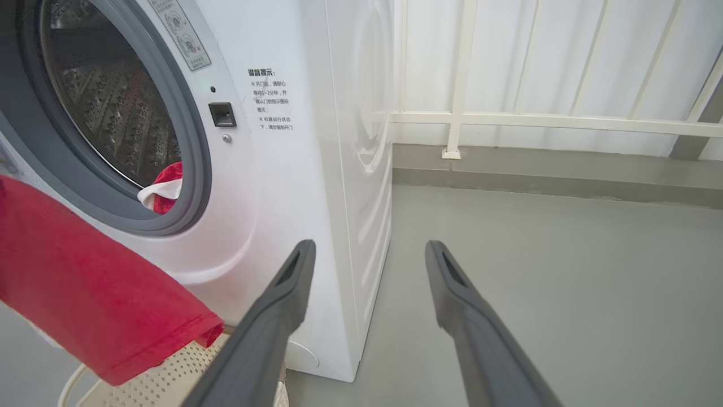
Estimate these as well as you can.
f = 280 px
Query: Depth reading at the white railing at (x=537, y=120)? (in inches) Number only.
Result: 40.7
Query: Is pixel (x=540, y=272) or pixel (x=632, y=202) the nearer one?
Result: pixel (x=540, y=272)
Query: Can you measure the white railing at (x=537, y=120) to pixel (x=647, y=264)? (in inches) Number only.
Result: 24.0
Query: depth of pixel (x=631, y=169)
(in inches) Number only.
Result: 39.1
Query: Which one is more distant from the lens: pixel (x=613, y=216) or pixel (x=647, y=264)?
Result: pixel (x=613, y=216)
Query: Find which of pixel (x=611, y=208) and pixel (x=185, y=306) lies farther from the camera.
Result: pixel (x=611, y=208)
